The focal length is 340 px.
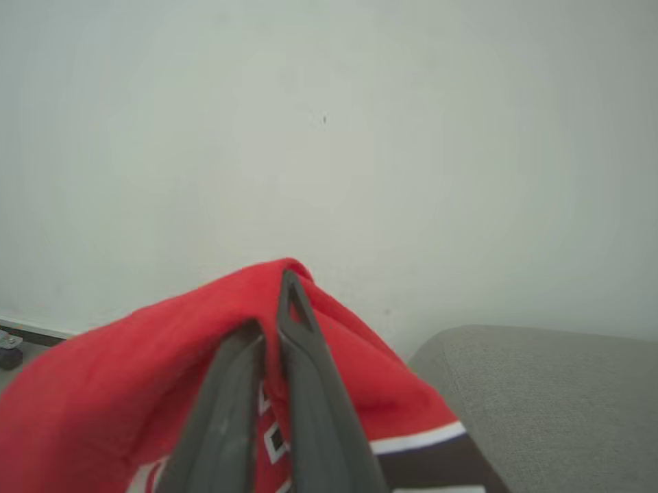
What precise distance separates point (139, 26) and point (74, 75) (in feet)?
0.517

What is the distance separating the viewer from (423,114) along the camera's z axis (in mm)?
523

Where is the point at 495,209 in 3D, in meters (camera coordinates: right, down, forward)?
(0.258, -0.056, 0.556)

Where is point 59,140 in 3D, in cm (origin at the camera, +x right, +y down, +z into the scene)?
(-51.6, -20.9, 58.9)

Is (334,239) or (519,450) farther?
(334,239)

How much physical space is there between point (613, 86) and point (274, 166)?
0.483m

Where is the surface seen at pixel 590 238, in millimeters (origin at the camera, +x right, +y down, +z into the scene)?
(402, -11, 555)

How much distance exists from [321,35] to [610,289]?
604 millimetres

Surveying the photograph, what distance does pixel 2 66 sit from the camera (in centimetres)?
55.3

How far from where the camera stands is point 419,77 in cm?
50.8

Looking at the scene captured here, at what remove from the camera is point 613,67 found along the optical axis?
18.85 inches

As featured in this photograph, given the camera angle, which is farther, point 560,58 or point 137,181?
point 137,181

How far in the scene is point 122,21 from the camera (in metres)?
0.517

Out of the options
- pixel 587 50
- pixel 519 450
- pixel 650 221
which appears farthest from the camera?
pixel 650 221

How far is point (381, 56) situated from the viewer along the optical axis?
1.653ft

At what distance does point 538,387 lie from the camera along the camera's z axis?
1.178ft

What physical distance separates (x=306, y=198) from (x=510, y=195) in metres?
0.316

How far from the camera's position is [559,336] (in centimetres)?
46.0

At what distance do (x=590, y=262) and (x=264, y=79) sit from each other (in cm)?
58.8

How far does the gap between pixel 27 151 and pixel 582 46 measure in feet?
3.095

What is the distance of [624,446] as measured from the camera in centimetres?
29.0

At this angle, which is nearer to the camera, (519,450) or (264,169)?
(519,450)

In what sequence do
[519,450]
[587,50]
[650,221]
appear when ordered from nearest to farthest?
1. [519,450]
2. [587,50]
3. [650,221]
